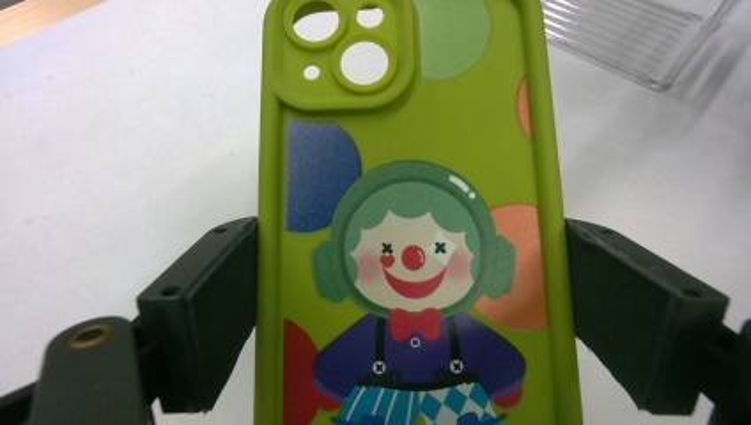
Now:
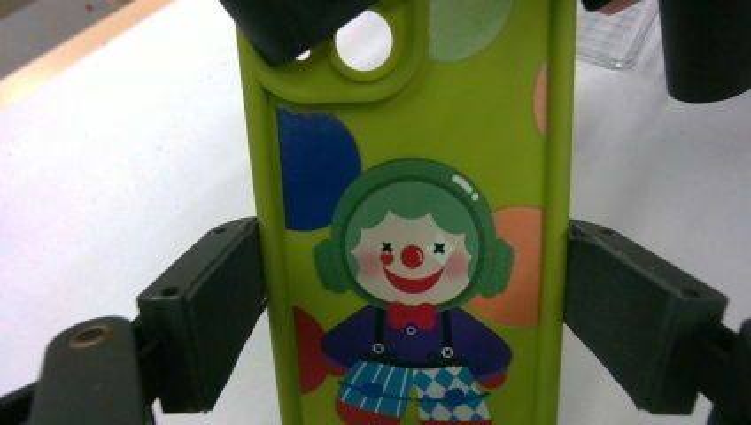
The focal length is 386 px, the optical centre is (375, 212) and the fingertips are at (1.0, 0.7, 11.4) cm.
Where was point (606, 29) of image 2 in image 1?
[646, 51]
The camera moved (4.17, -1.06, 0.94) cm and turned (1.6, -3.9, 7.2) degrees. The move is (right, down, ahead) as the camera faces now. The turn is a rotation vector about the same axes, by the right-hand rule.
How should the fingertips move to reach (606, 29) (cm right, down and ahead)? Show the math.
In image 1: (646, 51)
Lens distortion: small
Without the rotation = (646, 51) rotated by (-1.6, 3.9, -7.2) degrees = (660, 20)
Disparity in x = 660 - 606 = 54 px
Pixels from centre = 660 - 375 = 285 px
Depth = (focal length * move right - pixels from centre * move ahead) / disparity = (386 * 4.17 - 285 * 0.94) / 54 = (1609.62 - 267.9) / 54 = 1341.72 / 54 = 24.8 cm
Right of the camera ~ 15.0 cm
Down from the camera ~ -12.0 cm
From the fingertips = (right, down, depth) - fingertips = (15.0, -12.0, 24.8) - (1.0, 0.7, 11.4) = (14.0, -12.7, 13.4) cm
Would closing now pinch that exact spot? no
